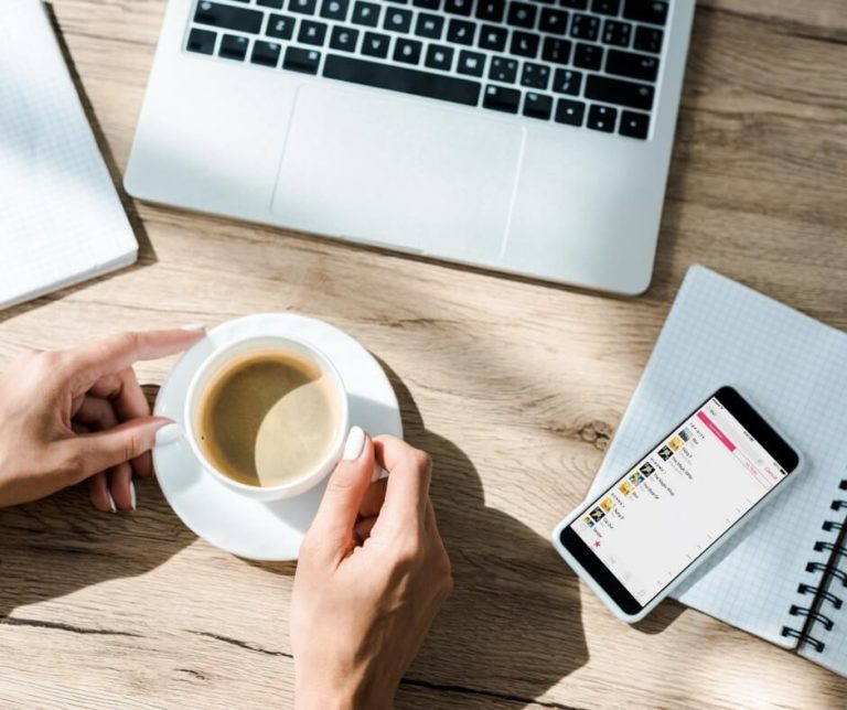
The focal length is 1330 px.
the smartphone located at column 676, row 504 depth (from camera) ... 76.6 cm.
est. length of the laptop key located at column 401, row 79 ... 9.4 cm.
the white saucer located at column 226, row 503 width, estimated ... 13.9 cm.
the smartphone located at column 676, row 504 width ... 6.8 cm.
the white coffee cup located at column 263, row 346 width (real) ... 9.0 cm.
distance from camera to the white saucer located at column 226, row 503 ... 74.1 cm.
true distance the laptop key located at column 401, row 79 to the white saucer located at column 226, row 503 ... 27.2 cm.
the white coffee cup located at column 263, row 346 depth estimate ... 73.6 cm.
